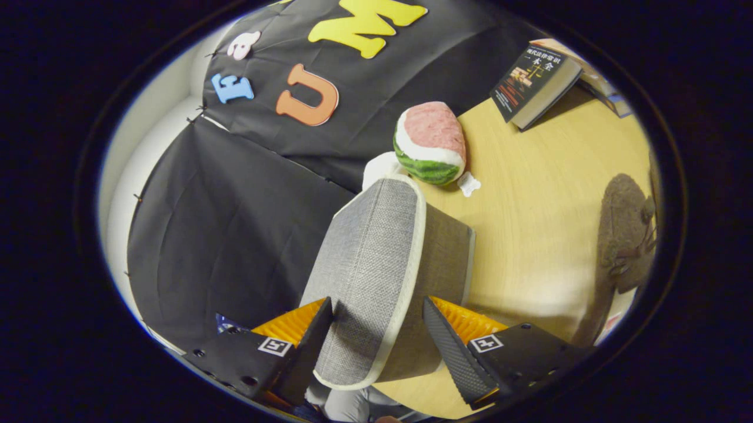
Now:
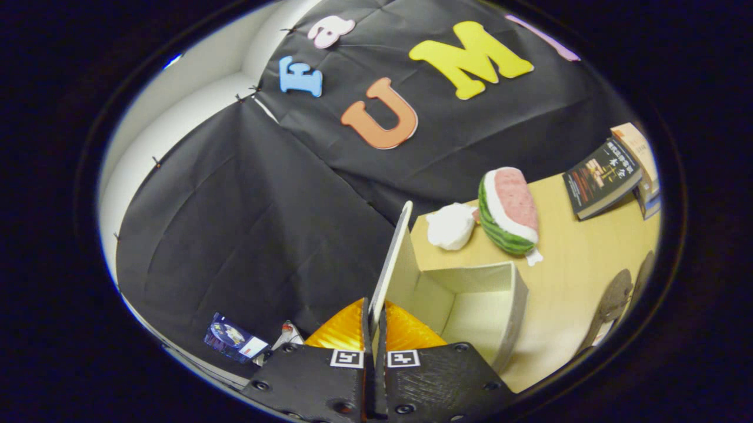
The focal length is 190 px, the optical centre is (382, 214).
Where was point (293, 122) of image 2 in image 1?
[240, 126]
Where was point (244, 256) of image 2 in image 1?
[230, 256]
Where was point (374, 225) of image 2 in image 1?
[337, 198]
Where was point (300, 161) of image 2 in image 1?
[255, 158]
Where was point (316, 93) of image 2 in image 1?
[250, 95]
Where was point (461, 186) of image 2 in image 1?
hidden
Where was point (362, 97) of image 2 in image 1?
[285, 86]
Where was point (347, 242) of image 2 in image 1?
[316, 221]
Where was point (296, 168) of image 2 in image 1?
[253, 166]
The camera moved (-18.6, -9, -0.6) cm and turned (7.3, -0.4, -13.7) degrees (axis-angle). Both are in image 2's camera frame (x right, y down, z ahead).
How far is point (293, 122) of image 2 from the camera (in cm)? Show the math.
In image 1: (240, 126)
Lens distortion: too large to triangulate
Depth ≈ 89.9 cm
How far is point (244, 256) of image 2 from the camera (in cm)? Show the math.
In image 1: (230, 256)
Lens distortion: too large to triangulate
Depth ≈ 77.5 cm
